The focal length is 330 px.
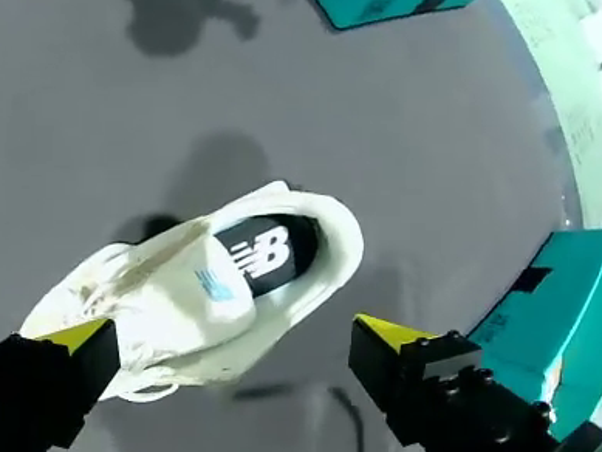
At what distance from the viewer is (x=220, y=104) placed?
27.5 centimetres

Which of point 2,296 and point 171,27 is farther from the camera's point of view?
point 171,27

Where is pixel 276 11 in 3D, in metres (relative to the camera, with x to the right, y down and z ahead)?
(-0.016, -0.227, 0.296)

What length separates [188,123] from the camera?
0.871ft

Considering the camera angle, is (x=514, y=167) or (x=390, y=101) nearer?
(x=390, y=101)

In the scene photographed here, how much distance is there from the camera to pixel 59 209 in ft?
0.740

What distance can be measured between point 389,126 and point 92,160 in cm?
29.7

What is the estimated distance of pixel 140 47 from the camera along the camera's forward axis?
249mm

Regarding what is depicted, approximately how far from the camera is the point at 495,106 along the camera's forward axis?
40.6cm

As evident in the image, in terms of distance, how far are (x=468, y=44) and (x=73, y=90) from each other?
51.9cm

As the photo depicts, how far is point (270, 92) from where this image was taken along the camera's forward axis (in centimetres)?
29.1

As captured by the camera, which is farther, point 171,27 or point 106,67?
point 171,27

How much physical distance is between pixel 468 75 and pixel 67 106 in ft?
1.615

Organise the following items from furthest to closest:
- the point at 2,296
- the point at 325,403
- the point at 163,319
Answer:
the point at 325,403, the point at 2,296, the point at 163,319

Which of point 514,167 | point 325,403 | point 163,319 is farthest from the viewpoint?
point 514,167

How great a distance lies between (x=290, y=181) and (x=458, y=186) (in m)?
0.218

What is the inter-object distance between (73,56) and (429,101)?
0.395 meters

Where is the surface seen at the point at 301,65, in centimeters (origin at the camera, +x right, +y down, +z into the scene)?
(0.5, -15.9, 30.3)

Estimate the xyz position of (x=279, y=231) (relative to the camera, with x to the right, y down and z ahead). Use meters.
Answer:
(-0.015, 0.004, 0.234)

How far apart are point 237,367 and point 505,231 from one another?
403mm

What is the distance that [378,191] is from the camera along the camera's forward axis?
32.7 centimetres

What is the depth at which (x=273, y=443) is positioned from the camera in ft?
0.947

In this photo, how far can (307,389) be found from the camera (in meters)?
0.300
